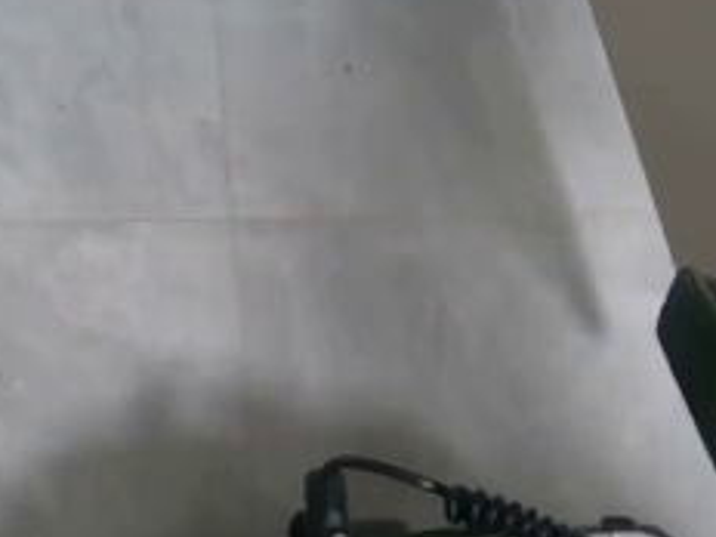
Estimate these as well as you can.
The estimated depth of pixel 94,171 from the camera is 79.5 centimeters.
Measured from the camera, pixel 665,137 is 79.3 centimeters away.
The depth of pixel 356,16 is 90.0 centimeters.
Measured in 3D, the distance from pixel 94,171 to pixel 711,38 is 46.0 centimeters.
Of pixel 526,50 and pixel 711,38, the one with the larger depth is pixel 526,50.
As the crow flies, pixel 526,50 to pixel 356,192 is 21.6 centimeters.
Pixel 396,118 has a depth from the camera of 89.5 centimeters.
